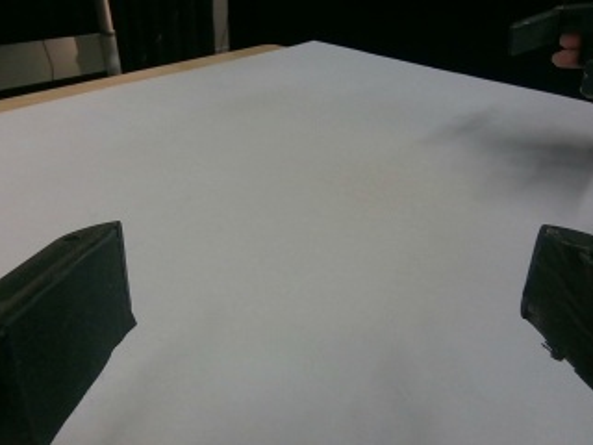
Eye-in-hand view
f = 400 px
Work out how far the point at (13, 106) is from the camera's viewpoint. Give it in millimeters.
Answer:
432 mm
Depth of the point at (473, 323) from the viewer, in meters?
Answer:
0.203 m
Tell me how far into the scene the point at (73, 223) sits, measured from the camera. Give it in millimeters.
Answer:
245 mm
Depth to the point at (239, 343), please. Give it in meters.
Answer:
0.183 m
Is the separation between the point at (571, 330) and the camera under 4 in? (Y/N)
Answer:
Y
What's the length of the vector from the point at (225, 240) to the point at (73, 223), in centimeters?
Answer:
9.6 cm
